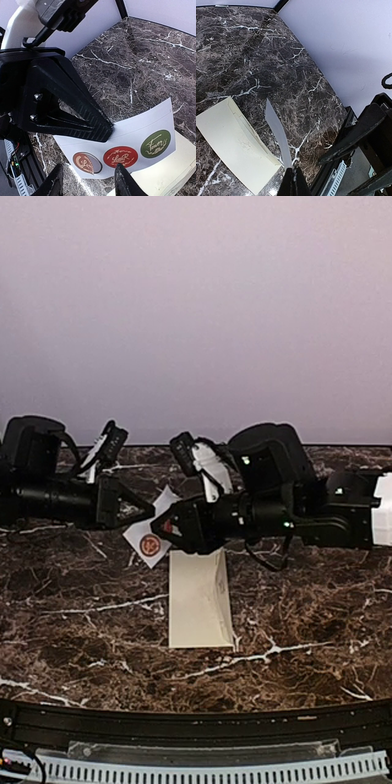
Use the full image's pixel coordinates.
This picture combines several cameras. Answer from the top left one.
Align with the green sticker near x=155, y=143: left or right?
Looks like right.
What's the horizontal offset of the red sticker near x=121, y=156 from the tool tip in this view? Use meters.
Probably 0.029 meters to the right.
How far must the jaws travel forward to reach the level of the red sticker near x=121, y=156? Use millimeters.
Estimated 21 millimeters.
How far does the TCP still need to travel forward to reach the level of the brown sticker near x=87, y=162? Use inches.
Looks like 1.1 inches.
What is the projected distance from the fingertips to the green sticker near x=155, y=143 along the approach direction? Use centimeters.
2.0 centimeters from the fingertips.
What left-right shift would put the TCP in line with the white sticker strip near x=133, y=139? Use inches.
Close to 1.4 inches to the right.
